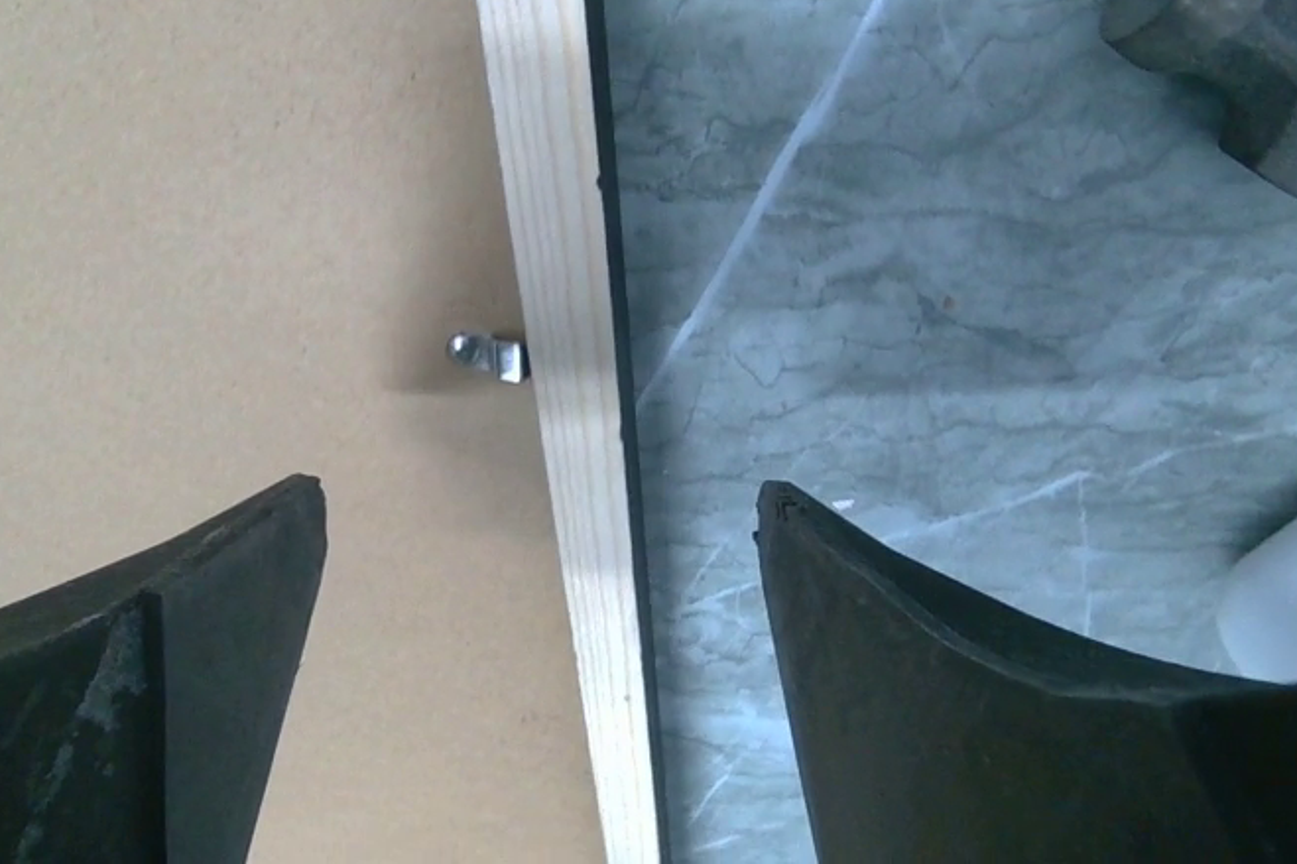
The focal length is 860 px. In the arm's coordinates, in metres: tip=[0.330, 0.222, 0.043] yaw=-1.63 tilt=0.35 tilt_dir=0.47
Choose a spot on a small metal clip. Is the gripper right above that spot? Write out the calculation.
Small metal clip: at (494, 353)
Where the gripper would land: (557, 436)
Gap right in the picture ≈ -0.014 m
Gap up in the picture ≈ 0.012 m
Picture right, in the arm's axes = (cos(yaw), sin(yaw)) = (cos(-1.63), sin(-1.63)) = (-0.059, -0.998)
Picture up, in the arm's axes = (-sin(yaw), cos(yaw)) = (0.998, -0.059)
Move = gap right × picture right + gap up × picture up = -0.014 × (-0.059, -0.998) + 0.012 × (0.998, -0.059) = (0.013, 0.013) m
Goal = tip + move = (0.330, 0.222) + (0.013, 0.013) = (0.343, 0.235) m
Distance to move = √(0.013² + 0.013²) = 0.018 m
Lined up (within 0.02 m)? 0.018 < 0.02, so yes
